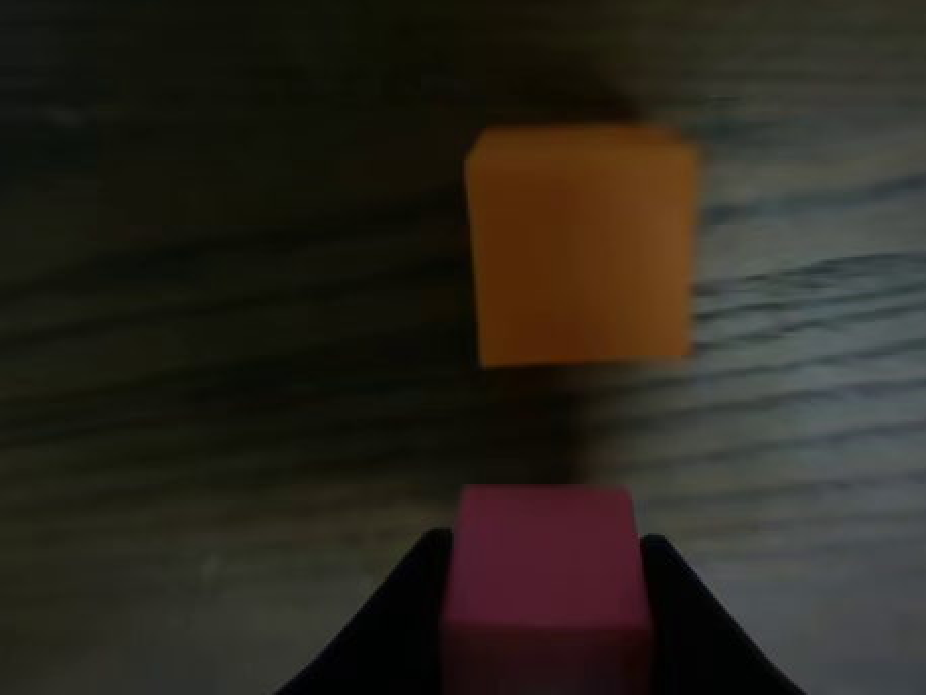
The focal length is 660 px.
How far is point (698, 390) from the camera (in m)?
0.113
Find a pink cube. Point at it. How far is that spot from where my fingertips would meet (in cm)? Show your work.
Where the fingertips would meet: pixel (538, 575), depth ~ 9.6 cm
Pink cube: pixel (544, 625), depth ~ 7.6 cm
Forward = object depth - fingertip depth = 7.6 - 9.6 = -2.0 cm
Right of the fingertips ~ 0.1 cm
Down from the fingertips ~ -0.2 cm
Distance = sqrt(forward**2 + right**2 + down**2) = sqrt((-2.0)**2 + 0.1**2 + (-0.2)**2) = 2.0 cm
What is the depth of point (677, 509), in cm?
12.3
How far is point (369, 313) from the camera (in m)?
0.107
